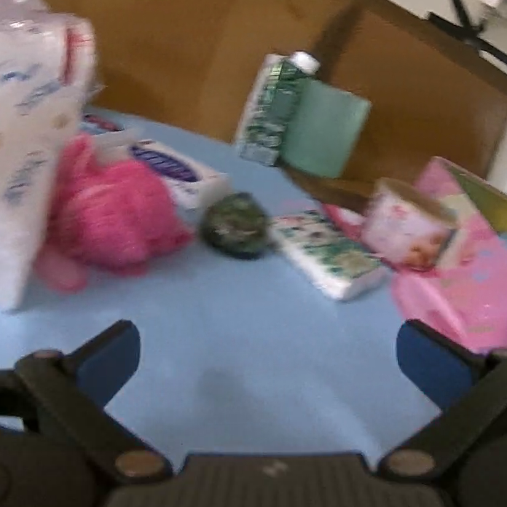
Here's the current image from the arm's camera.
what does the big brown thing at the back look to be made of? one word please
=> cardboard
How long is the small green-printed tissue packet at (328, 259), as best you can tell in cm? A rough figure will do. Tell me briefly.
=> Measured along its longest side, the small green-printed tissue packet at (328, 259) is about 8 centimeters.
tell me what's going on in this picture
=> a gripper with two dark fingers is reaching over a blue surface scattered with small items, including a fluffy pink thing, some little boxes or packets and a pink bag-like item.
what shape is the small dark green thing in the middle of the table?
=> round and squat
